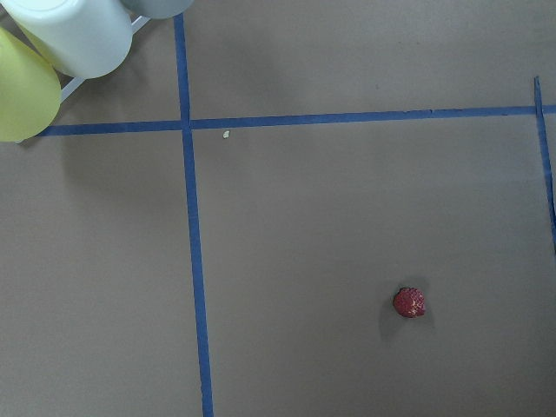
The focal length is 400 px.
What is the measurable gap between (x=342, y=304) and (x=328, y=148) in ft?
0.536

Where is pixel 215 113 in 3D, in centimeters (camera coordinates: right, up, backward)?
(-6.4, 9.9, -41.1)

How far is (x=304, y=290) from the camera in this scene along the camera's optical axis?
412mm

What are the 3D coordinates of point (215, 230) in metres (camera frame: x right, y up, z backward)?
(-0.063, -0.020, -0.403)

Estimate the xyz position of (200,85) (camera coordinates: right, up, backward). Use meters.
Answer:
(-0.079, 0.127, -0.411)

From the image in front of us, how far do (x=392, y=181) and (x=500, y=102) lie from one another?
0.534ft

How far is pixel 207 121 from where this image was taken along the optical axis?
409 millimetres

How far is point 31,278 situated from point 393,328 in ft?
1.173

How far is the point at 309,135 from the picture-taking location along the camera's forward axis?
1.391ft

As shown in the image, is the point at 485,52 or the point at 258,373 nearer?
the point at 258,373

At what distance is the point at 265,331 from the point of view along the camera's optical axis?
40.3 cm

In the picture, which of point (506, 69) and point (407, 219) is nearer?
point (407, 219)

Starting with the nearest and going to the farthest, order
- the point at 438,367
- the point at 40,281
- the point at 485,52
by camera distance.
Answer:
the point at 40,281, the point at 438,367, the point at 485,52

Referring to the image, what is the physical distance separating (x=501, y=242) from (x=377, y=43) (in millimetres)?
260

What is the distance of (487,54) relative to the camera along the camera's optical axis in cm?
46.2

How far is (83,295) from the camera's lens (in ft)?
1.248

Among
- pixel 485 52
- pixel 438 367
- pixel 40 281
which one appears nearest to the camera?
pixel 40 281

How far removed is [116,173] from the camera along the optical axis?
393 millimetres

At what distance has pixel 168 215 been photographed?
15.64 inches

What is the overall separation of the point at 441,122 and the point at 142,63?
32.4 centimetres

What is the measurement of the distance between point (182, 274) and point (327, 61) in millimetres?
269

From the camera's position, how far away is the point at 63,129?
38.8cm

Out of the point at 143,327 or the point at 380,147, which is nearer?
the point at 143,327
